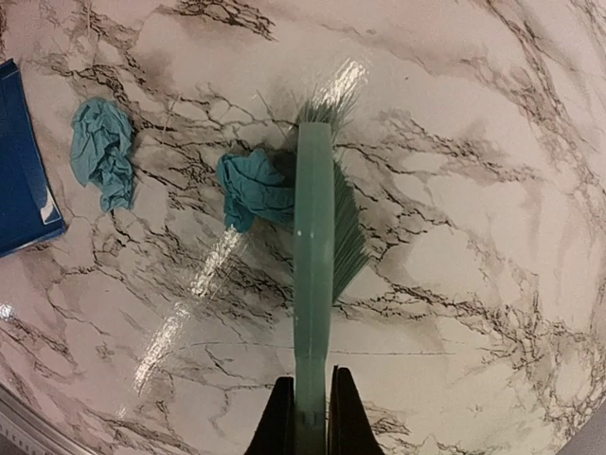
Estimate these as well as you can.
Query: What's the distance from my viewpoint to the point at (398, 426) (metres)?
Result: 0.224 m
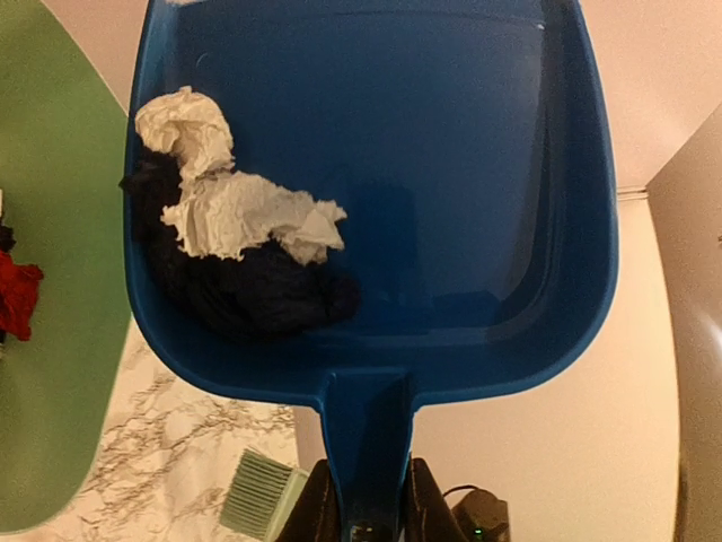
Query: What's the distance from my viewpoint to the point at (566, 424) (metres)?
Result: 0.746 m
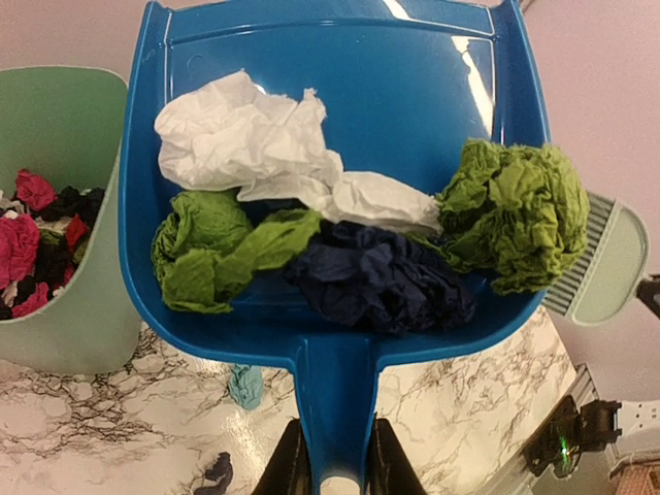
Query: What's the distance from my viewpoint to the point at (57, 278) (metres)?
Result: 0.234 m
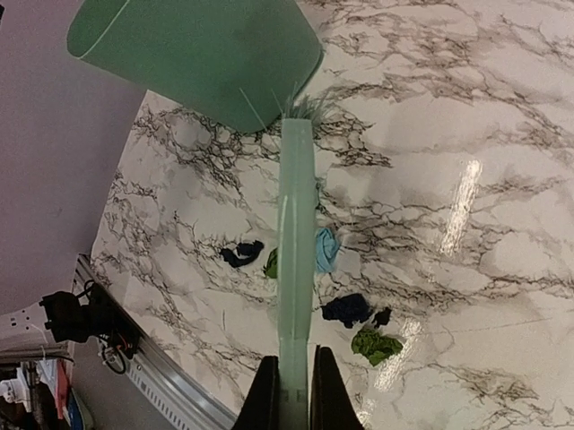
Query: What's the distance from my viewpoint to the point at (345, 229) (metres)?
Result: 0.341 m
